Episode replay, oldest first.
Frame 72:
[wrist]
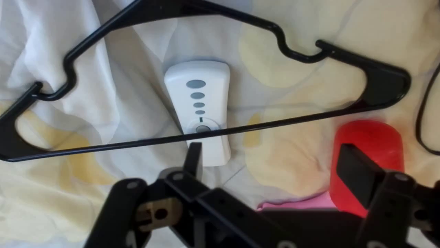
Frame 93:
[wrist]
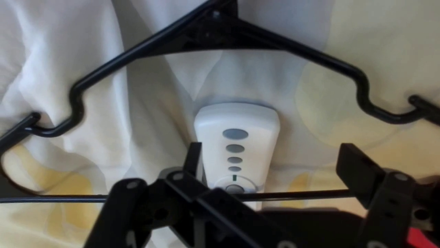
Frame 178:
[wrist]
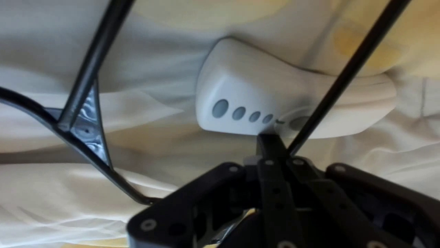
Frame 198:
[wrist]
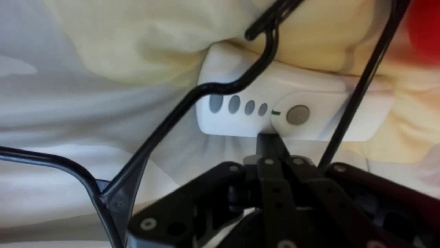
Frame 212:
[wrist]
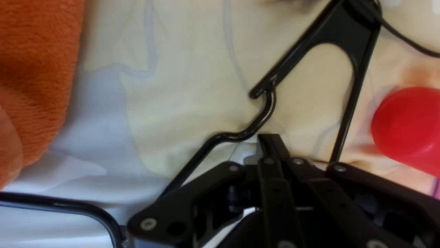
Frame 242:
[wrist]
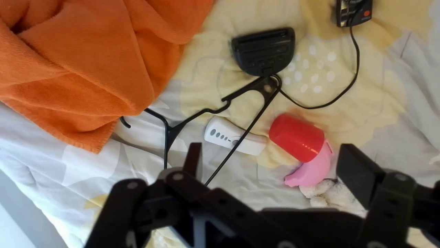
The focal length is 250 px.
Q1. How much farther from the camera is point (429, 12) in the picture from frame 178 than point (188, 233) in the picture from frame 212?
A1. 31 mm

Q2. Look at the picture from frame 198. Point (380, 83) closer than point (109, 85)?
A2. No

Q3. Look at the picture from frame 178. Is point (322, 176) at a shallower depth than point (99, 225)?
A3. Yes

